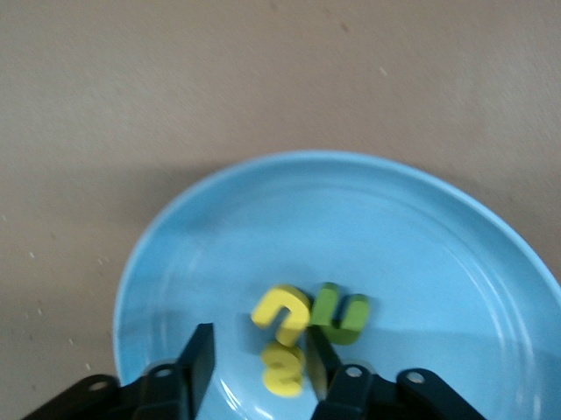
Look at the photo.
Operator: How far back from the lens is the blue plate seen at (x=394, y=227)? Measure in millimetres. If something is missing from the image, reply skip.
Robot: ~141 mm
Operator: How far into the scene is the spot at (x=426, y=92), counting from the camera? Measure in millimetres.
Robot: ~134 mm
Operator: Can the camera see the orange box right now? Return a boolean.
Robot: False
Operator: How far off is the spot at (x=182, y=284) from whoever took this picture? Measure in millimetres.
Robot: ~167 mm
